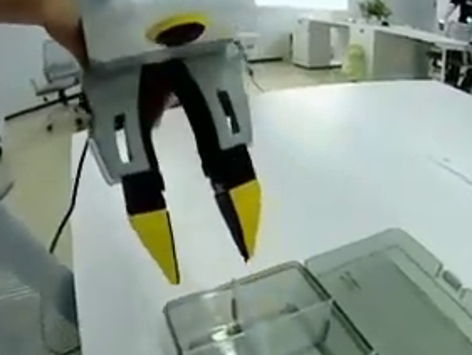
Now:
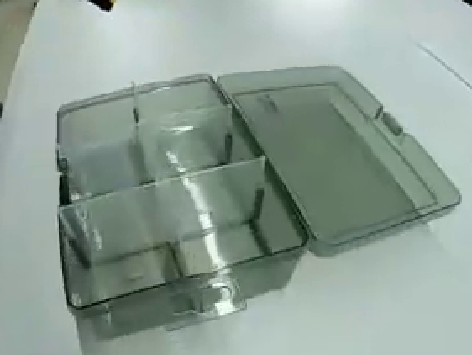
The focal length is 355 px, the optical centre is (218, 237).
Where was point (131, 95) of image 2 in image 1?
[230, 287]
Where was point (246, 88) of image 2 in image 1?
[328, 267]
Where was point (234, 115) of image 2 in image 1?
[333, 307]
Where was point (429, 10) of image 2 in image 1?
[439, 115]
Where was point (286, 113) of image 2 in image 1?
[365, 287]
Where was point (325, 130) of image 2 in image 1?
[397, 296]
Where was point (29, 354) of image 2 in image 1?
out of view
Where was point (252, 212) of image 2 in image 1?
out of view
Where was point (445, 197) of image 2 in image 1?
out of view
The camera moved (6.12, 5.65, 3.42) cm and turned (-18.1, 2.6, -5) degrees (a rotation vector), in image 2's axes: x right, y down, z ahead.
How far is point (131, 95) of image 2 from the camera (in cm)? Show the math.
In image 1: (230, 287)
Lens distortion: too large to triangulate
Estimated depth: about 23.9 cm
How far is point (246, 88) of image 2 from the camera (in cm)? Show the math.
In image 1: (328, 267)
Lens distortion: too large to triangulate
Estimated depth: about 26.2 cm
